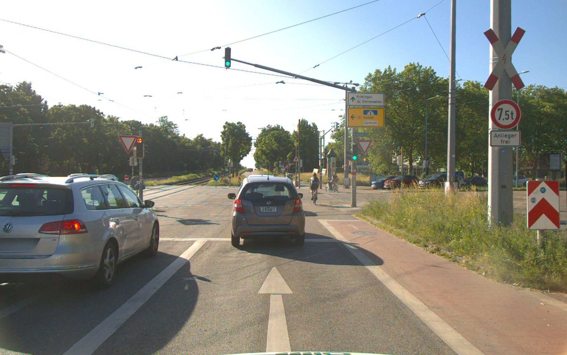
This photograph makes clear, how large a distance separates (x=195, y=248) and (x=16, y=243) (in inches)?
192

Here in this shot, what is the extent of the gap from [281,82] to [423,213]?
33.8ft

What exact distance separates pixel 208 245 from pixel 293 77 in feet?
46.5

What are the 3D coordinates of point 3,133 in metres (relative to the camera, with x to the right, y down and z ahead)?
(-27.14, -3.74, 45.55)

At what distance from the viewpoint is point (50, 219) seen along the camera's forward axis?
571cm

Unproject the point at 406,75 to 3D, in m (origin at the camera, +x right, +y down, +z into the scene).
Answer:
(18.09, -14.49, 73.04)

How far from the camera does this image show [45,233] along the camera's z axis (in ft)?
18.4

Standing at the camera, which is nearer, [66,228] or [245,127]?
[66,228]

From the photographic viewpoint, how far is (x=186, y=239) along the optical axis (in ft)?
39.2

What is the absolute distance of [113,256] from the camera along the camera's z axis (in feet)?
22.1

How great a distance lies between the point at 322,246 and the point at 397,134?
60.9m

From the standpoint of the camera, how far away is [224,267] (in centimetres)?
829

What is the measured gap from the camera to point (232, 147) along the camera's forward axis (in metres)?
74.9

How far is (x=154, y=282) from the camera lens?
22.9 ft

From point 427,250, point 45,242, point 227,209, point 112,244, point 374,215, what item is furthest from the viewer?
point 227,209

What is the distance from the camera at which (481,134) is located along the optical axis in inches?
2955

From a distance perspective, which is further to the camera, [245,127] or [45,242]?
[245,127]

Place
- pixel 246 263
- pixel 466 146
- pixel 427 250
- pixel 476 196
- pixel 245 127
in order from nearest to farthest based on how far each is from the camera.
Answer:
1. pixel 246 263
2. pixel 427 250
3. pixel 476 196
4. pixel 466 146
5. pixel 245 127

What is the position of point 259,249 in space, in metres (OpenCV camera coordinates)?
(-0.62, 1.56, 10.40)

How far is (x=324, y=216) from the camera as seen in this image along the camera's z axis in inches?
736

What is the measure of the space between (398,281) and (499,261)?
193 centimetres

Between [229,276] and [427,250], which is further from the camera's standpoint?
[427,250]

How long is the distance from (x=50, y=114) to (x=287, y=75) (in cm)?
6786
